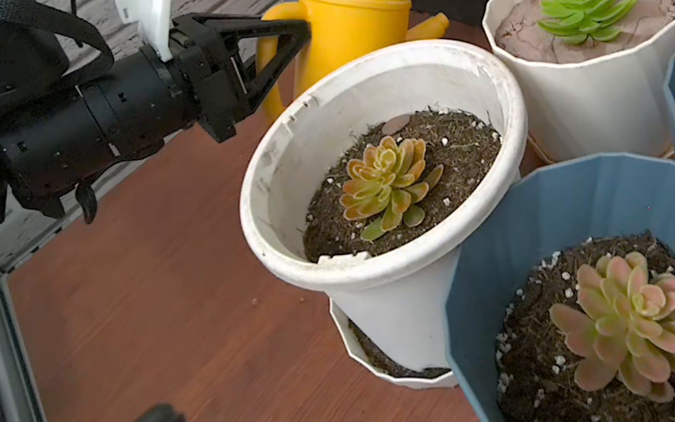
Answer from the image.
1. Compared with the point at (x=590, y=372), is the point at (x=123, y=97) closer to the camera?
No.
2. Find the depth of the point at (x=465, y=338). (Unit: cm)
Approx. 23.8 cm.
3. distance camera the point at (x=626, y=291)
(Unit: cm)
Approx. 21.9 cm.
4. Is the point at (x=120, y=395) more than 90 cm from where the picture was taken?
No.
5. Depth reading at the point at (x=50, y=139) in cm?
Approx. 38.5 cm.
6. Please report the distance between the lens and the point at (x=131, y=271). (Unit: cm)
Approx. 59.6 cm.
